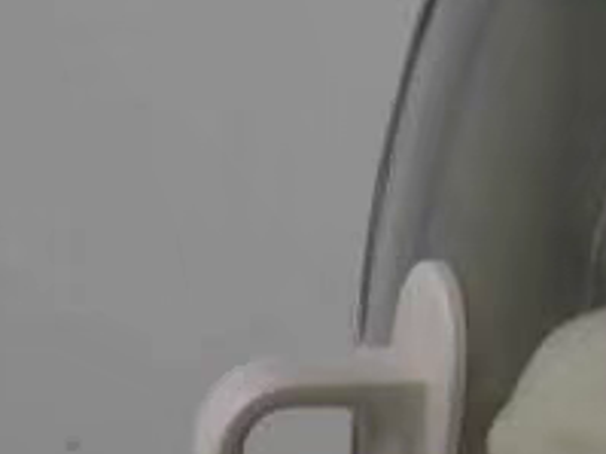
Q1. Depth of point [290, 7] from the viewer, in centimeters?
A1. 50.4 cm

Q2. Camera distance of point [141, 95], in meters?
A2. 0.492 m

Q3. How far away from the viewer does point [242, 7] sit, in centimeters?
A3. 49.9 cm

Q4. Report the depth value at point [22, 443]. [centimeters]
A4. 49.3 cm

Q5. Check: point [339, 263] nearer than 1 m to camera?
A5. Yes

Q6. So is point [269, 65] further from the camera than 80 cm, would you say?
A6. No

